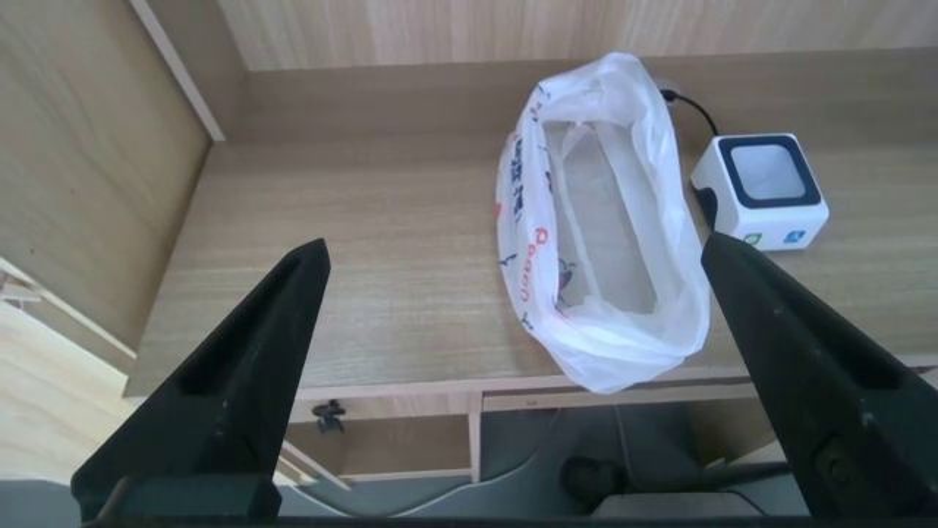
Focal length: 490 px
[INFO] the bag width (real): 17.8 cm
